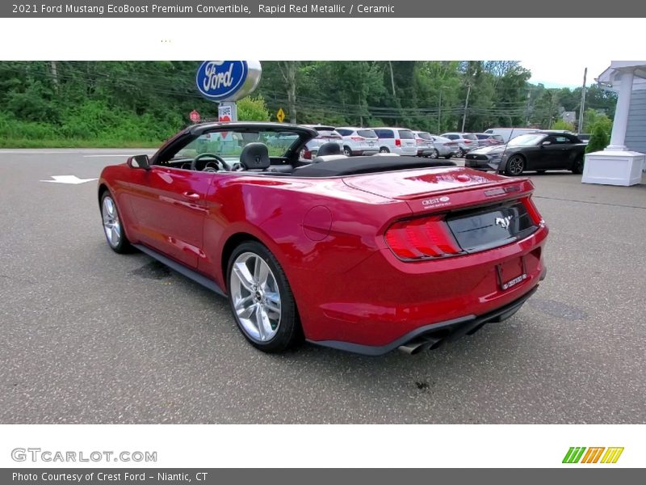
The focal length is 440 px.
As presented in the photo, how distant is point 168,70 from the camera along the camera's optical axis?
4631 centimetres

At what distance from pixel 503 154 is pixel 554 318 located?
35.9 ft

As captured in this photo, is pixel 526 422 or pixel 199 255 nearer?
pixel 526 422

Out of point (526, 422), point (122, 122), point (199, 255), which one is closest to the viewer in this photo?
point (526, 422)

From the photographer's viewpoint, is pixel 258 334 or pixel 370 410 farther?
pixel 258 334

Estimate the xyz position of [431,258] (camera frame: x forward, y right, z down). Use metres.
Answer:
(2.15, 0.53, 0.08)

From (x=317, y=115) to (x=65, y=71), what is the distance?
27.5 metres

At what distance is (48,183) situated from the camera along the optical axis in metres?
10.8

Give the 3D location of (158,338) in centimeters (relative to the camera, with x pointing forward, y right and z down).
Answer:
(295, -111, 64)

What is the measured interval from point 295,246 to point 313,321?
1.38 ft

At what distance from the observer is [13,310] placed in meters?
3.35

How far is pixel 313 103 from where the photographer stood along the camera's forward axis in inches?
2185

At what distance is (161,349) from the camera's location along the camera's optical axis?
9.20 feet

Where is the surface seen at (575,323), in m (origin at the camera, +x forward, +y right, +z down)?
(3.16, 1.82, 0.59)

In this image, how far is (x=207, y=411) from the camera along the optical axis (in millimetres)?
2223

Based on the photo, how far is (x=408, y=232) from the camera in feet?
7.00

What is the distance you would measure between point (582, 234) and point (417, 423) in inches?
194

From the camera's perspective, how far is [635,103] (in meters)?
16.7

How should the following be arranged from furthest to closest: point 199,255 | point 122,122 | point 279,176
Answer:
point 122,122, point 199,255, point 279,176

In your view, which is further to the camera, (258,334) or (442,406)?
(258,334)

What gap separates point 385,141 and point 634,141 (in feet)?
34.5

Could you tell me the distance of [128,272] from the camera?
4.22 metres

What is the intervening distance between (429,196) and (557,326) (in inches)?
66.0
